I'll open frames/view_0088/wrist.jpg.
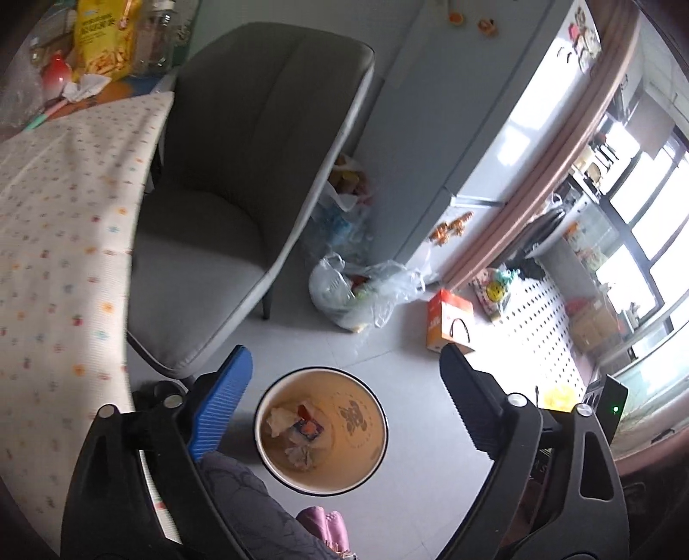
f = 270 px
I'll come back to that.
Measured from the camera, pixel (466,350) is 104.3 centimeters away.
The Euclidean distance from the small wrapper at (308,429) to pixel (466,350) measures 78.0 centimeters.
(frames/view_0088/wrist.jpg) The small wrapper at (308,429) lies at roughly 58.4 centimeters from the camera.
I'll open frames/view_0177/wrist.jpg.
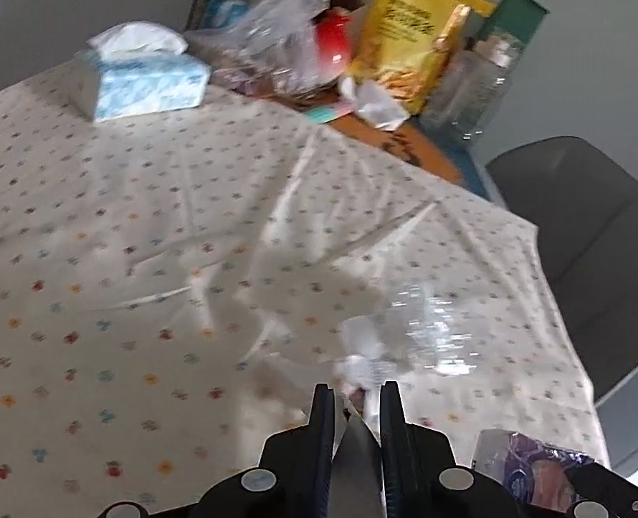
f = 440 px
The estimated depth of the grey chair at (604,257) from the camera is 70.0 centimeters.
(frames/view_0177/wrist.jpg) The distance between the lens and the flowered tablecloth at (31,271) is 23.7 centimeters.
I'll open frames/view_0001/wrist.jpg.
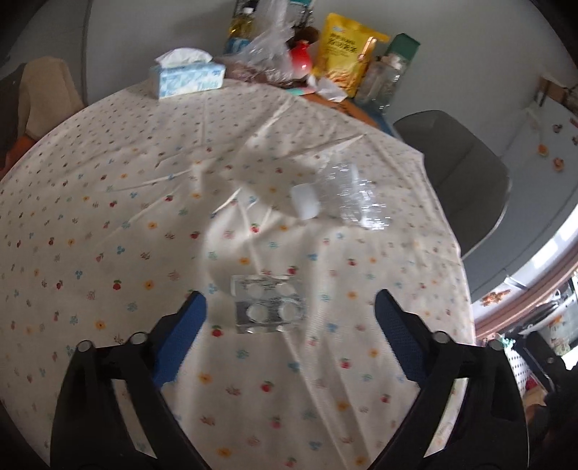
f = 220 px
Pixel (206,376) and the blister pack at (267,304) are 5.9 centimeters apart.
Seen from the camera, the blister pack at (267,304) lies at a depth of 12.0 centimeters.
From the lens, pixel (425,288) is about 19.7 centimeters away.
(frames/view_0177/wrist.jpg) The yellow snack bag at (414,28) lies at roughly 70.4 centimeters from the camera.
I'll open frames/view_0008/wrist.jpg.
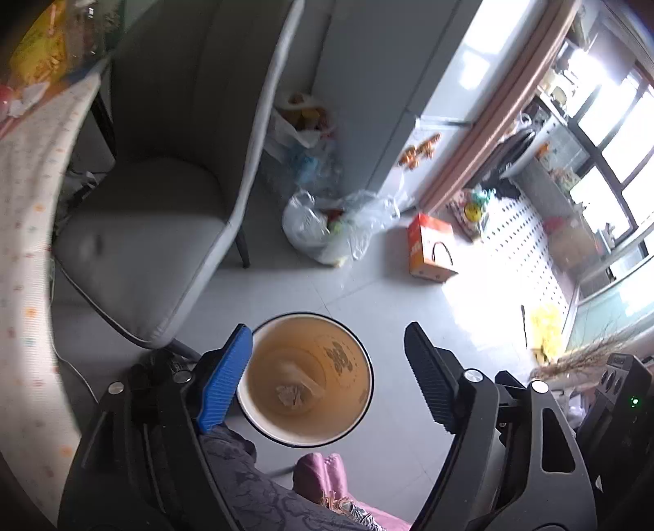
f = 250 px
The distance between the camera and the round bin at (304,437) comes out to 37.1 centimeters.
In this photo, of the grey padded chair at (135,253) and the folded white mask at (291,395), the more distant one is the folded white mask.
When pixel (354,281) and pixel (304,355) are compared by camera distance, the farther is pixel (354,281).
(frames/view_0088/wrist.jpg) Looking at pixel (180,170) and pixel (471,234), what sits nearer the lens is pixel (180,170).
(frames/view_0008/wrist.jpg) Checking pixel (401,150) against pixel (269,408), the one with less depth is pixel (269,408).
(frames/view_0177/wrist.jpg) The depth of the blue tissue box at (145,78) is 40.7 centimeters.
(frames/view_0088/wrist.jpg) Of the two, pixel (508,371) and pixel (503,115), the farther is pixel (508,371).
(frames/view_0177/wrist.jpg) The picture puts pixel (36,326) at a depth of 21.3 centimeters.
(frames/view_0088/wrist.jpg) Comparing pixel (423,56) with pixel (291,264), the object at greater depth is pixel (291,264).
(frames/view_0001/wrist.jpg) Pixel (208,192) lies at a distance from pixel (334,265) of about 12.8 centimeters.
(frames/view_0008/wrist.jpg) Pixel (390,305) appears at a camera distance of 96.7 centimeters.
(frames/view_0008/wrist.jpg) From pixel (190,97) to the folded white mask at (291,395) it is 73.7 centimeters.
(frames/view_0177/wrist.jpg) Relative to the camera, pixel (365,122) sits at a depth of 69.3 centimeters.
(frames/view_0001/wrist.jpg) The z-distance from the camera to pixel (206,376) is 10.4 centimeters.
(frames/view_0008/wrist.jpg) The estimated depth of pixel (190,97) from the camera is 39.9 centimeters.
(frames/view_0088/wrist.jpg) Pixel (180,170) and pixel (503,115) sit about 87.1 centimeters from each other.
